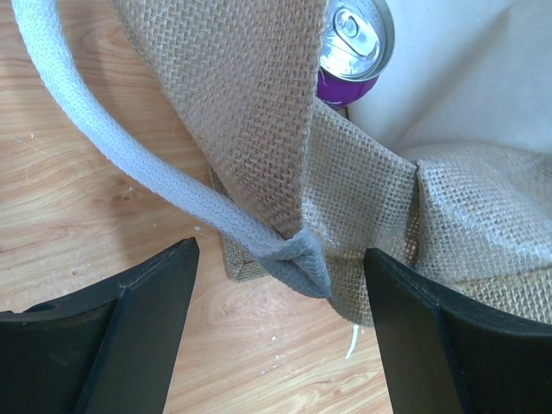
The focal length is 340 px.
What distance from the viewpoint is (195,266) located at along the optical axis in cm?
14.9

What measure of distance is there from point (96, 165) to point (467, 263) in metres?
0.214

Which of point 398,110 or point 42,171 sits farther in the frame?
point 398,110

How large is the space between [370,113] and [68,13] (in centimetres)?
21.4

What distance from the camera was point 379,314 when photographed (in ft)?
0.412

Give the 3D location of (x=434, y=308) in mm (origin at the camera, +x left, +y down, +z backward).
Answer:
(-38, 24, -82)

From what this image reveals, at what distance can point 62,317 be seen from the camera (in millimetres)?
63

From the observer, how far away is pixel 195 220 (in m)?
0.238

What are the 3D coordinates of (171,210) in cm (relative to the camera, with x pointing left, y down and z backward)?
(7.6, 0.0, -23.2)

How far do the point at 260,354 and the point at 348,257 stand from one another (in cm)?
14.7

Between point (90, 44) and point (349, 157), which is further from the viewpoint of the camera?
point (90, 44)

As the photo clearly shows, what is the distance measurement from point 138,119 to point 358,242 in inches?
6.75

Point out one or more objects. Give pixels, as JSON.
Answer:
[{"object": "tan-brown burlap canvas bag", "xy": [260, 103]}]

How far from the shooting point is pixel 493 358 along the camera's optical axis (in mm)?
58

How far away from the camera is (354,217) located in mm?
135

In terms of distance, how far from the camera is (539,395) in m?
0.053

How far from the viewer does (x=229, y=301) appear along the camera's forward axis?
0.804 ft

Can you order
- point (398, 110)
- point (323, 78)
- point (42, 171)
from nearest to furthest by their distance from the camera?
point (323, 78)
point (42, 171)
point (398, 110)
